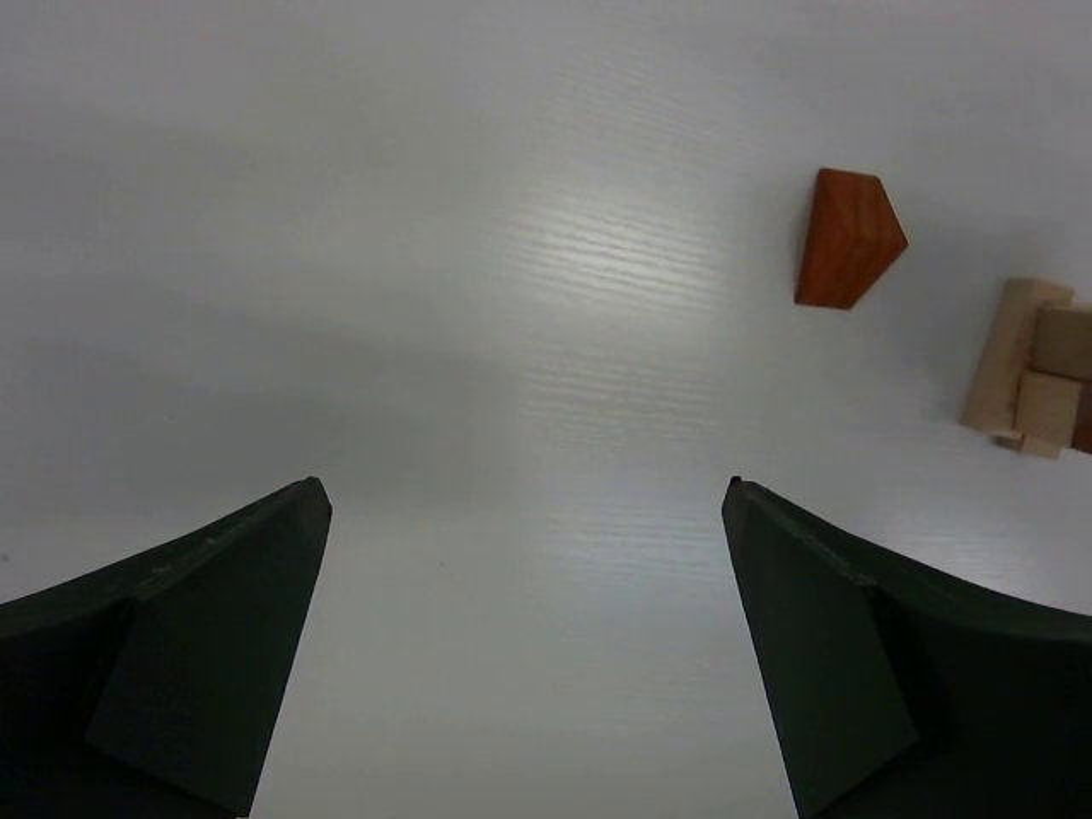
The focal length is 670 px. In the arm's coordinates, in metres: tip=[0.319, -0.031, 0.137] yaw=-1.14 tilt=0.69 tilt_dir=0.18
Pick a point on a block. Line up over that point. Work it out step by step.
Block: at (855, 231)
Where the gripper would land: (468, 392)
Gap right in the picture ≈ 0.155 m
Gap up in the picture ≈ 0.064 m
Picture right, in the arm's axes = (cos(yaw), sin(yaw)) = (cos(-1.14), sin(-1.14)) = (0.418, -0.909)
Picture up, in the arm's axes = (-sin(yaw), cos(yaw)) = (0.909, 0.418)
Move = gap right × picture right + gap up × picture up = 0.155 × (0.418, -0.909) + 0.064 × (0.909, 0.418) = (0.123, -0.114) m
New position = tip + move = (0.319, -0.031) + (0.123, -0.114) = (0.442, -0.145) m
Length of the move = √(0.123² + (-0.114)²) = 0.168 m
Lined up before the move (within 0.02 m)? 0.168 ≥ 0.02, so no
